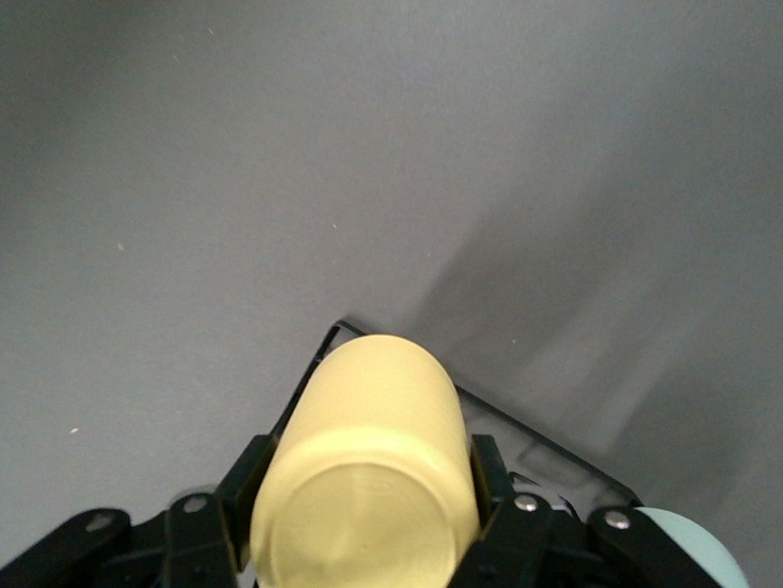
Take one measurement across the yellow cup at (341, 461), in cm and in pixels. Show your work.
Physical size ≈ 5.3 cm
Edge pixels: (272, 461), (467, 461)
Size in the image = 467 − 272 = 195 px
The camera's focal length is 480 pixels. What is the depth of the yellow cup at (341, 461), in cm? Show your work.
Distance = focal length × physical size / size in the image = 480 × 5.3 / 195 = 13.0 cm
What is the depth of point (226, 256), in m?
0.296
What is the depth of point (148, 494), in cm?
31.6
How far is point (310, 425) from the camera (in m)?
0.133
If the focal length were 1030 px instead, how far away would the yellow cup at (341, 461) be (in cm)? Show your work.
Distance = focal length × physical size / size in the image = 1030 × 5.3 / 195 = 28.0 cm
